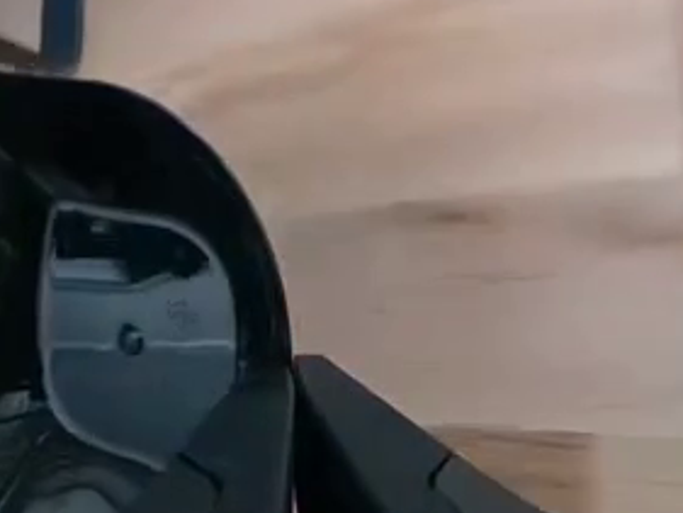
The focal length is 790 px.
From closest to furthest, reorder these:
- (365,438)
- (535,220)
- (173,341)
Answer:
(365,438) < (173,341) < (535,220)

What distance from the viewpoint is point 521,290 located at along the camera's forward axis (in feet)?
0.493

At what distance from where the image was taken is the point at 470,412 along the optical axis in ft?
0.501

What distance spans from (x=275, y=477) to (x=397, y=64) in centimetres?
11.4

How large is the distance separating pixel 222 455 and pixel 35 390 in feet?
0.247

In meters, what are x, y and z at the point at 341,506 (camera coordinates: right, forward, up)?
(0.000, 0.077, -0.024)

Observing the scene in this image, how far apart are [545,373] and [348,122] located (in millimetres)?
64

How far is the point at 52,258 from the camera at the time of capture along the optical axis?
0.436ft

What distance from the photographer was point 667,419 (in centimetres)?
13.8

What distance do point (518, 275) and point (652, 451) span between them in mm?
36

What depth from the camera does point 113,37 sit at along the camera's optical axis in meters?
0.203

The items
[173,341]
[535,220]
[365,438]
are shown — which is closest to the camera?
[365,438]

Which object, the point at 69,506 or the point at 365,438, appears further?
the point at 69,506

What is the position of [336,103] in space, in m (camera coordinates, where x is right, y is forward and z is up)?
(-0.002, 0.171, 0.033)

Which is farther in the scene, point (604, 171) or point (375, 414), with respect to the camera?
point (604, 171)

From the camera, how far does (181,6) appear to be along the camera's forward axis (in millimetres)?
193

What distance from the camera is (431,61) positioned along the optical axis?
0.162 metres

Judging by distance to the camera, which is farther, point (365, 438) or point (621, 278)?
point (621, 278)

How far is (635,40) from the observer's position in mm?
146

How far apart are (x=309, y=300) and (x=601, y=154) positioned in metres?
0.063

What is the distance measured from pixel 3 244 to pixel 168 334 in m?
0.036

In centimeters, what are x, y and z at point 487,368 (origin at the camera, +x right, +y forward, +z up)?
(2.6, 15.2, -2.1)

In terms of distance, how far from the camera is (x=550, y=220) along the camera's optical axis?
0.490 feet
